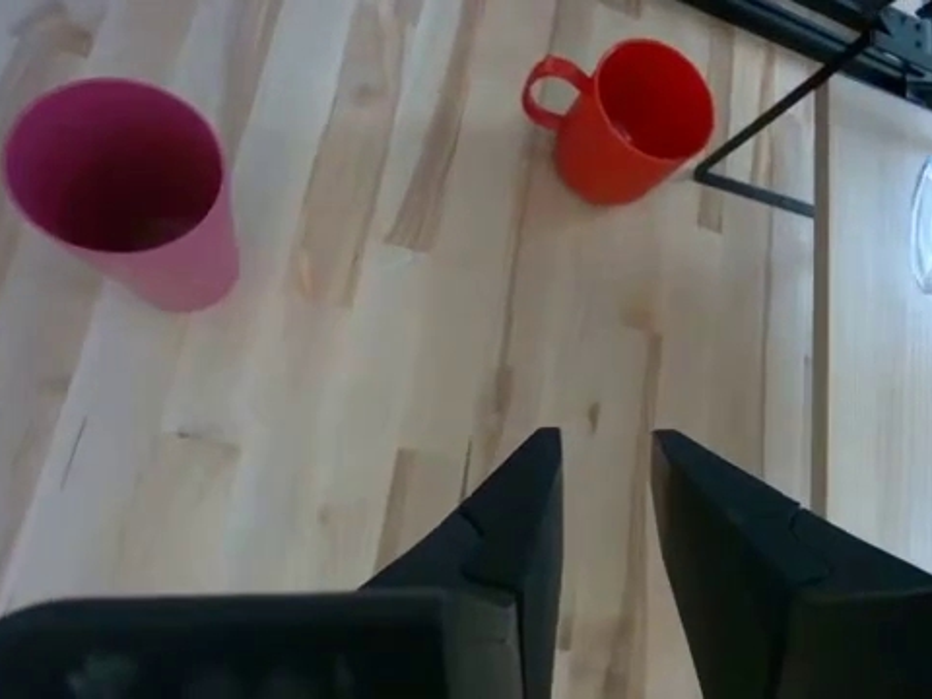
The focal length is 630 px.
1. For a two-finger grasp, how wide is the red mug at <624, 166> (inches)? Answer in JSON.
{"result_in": 4.2}
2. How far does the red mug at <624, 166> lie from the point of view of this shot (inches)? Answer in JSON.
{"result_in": 16.0}
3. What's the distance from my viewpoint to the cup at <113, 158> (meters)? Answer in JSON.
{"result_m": 0.297}
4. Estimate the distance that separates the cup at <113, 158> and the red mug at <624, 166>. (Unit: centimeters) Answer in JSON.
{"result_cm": 27.7}
